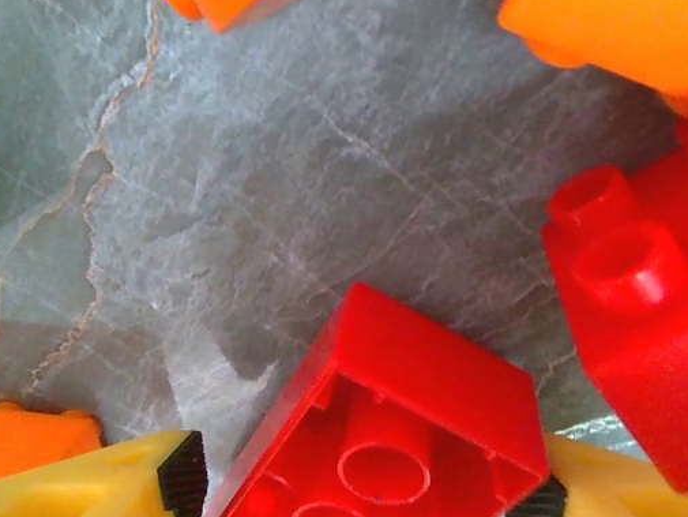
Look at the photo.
Query: how far apart the grey marbled tabletop at 327,163 and the spot at 258,501
A: 3.2 inches
B: 2.2 inches
Result: B
Query: I'm wondering how far the spot at 530,63 is from the spot at 150,291.
A: 0.6 inches
B: 1.2 inches
C: 6.0 inches
D: 2.7 inches
Result: D
Query: I'd like the distance from the camera to the grey marbled tabletop at 327,163.
A: 1.4 inches
B: 3.0 inches
Result: B
Query: In this picture, how far from the camera is the spot at 258,501?
A: 3.4 inches
B: 1.8 inches
Result: A
Query: Need depth of the spot at 503,92 from the camera.
A: 2.6 inches
B: 1.2 inches
Result: A
Query: distance from camera to the spot at 113,134?
A: 3.1 inches
B: 1.7 inches
Result: A
Query: Do you think the spot at 530,63 or the spot at 150,291 is closer to the camera?
A: the spot at 530,63
B: the spot at 150,291
Result: A
Query: How far is the spot at 478,183 from me, looking through this camera?
A: 6.1 inches
B: 2.9 inches
Result: B
